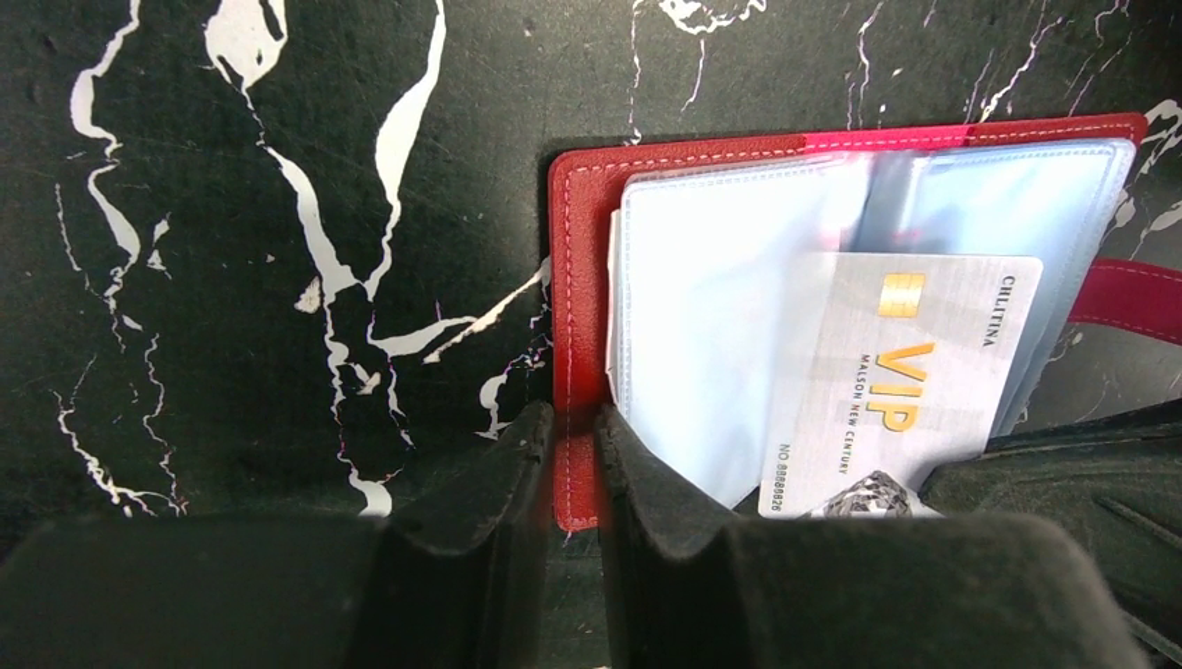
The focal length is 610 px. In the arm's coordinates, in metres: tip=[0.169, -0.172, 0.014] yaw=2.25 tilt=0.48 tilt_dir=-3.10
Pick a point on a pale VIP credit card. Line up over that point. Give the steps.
Pale VIP credit card: pixel (924, 312)
Where the gripper would land: (570, 411)
Offset right in the picture: about 0.081 m
Offset up in the picture: about 0.026 m
Picture right, in the arm's axes = (cos(yaw), sin(yaw)) = (cos(2.25), sin(2.25)) = (-0.628, 0.778)
Picture up, in the arm's axes = (-sin(yaw), cos(yaw)) = (-0.778, -0.628)
Move = offset right * picture right + offset up * picture up = 0.081 * (-0.628, 0.778) + 0.026 * (-0.778, -0.628) = (-0.071, 0.047) m
Goal = tip + move = (0.169, -0.172) + (-0.071, 0.047) = (0.098, -0.125) m
Distance to move = sqrt((-0.071)^2 + 0.047^2) = 0.085 m
Already lined up (within 0.02 m)? 0.085 >= 0.02, so no
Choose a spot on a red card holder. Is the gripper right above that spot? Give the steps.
Red card holder: pixel (588, 173)
Where the gripper would land: (570, 411)
Offset right in the picture: about 0.004 m
Offset up in the picture: about 0.059 m
Picture right, in the arm's axes = (cos(yaw), sin(yaw)) = (cos(2.25), sin(2.25)) = (-0.628, 0.778)
Picture up, in the arm's axes = (-sin(yaw), cos(yaw)) = (-0.778, -0.628)
Move = offset right * picture right + offset up * picture up = 0.004 * (-0.628, 0.778) + 0.059 * (-0.778, -0.628) = (-0.048, -0.034) m
Goal = tip + move = (0.169, -0.172) + (-0.048, -0.034) = (0.121, -0.206) m
Distance to move = sqrt((-0.048)^2 + (-0.034)^2) = 0.059 m
Lined up (within 0.02 m)? 0.059 >= 0.02, so no
